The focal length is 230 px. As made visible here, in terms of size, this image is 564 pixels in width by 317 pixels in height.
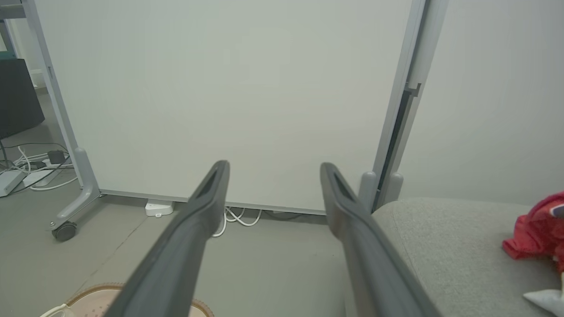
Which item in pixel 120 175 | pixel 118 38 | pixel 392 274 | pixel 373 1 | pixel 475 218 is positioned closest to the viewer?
pixel 392 274

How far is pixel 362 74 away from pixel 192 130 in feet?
1.653

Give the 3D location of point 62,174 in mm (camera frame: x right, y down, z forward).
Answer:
(-1052, 80, 1046)

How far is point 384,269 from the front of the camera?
6.3 centimetres

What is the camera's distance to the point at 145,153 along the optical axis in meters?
0.742

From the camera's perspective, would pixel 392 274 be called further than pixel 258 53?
No

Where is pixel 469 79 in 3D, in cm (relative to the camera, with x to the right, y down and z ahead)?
(46.5, -19.6, 56.4)

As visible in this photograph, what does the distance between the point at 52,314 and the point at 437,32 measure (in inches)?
37.78

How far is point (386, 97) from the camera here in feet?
1.979

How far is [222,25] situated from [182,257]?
24.30 inches

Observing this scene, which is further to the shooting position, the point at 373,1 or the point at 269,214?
the point at 269,214

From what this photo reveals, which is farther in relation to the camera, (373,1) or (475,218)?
(373,1)

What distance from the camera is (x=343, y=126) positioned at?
2.125 ft

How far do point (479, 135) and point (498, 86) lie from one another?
0.134m

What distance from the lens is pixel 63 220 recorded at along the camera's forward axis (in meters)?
0.699

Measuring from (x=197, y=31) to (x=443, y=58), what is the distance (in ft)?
1.991

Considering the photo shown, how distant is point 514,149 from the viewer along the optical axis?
0.631 m

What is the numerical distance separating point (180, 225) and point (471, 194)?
894 millimetres

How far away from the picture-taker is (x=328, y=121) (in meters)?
0.645

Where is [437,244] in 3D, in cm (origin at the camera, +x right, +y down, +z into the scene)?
(20.9, 11.6, 30.9)

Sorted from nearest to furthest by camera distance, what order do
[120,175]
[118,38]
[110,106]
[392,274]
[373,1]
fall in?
[392,274]
[373,1]
[118,38]
[110,106]
[120,175]

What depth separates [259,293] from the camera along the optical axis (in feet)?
1.971

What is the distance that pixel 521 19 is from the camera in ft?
1.611
